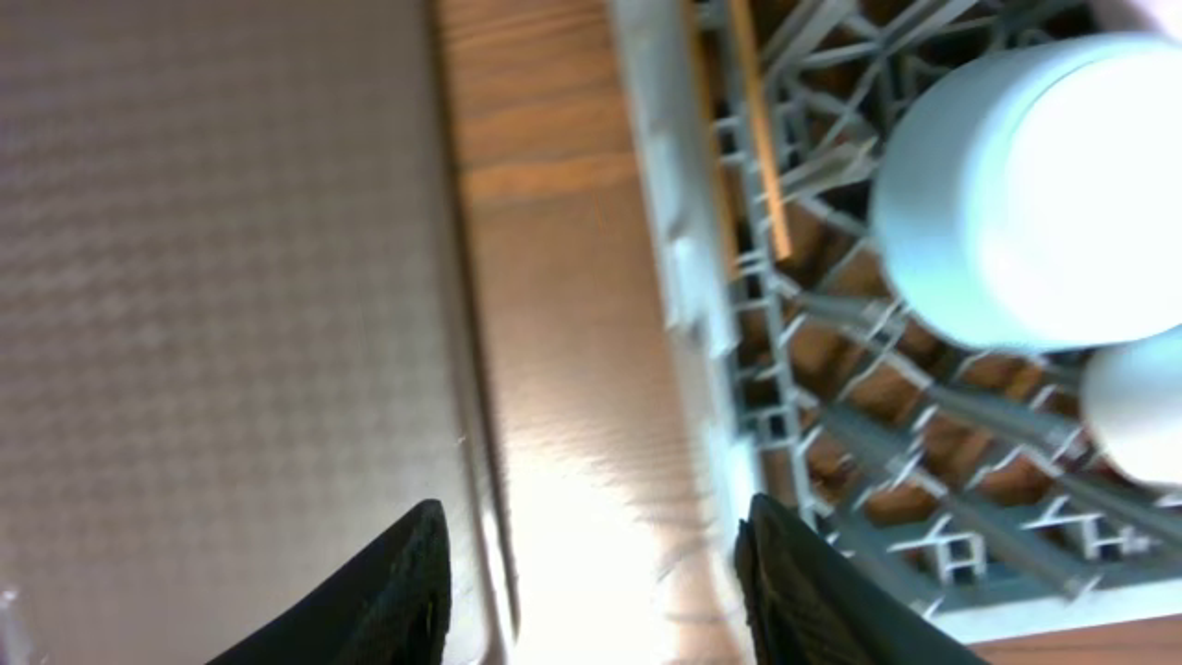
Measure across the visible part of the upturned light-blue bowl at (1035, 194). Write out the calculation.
Real span ~ 10.1 cm
Opposite edges: (1025, 48), (1025, 351)
Span in the image = 351 - 48 = 303 px
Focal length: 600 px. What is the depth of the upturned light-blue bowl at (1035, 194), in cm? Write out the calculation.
Depth = focal length * real span / span in the image = 600 * 10.1 / 303 = 20.0 cm
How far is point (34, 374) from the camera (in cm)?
31.3
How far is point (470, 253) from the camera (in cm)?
29.7
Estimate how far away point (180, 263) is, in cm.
30.4
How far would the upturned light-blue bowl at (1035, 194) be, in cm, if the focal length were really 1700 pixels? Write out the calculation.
Depth = focal length * real span / span in the image = 1700 * 10.1 / 303 = 56.7 cm
